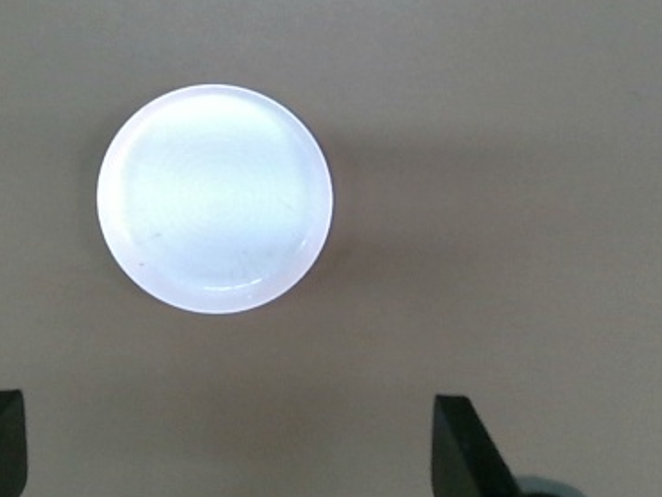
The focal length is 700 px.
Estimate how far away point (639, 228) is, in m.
0.570
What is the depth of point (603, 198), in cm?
56.6
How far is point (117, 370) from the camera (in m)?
0.588
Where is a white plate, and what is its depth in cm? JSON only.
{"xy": [214, 183], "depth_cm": 56.0}
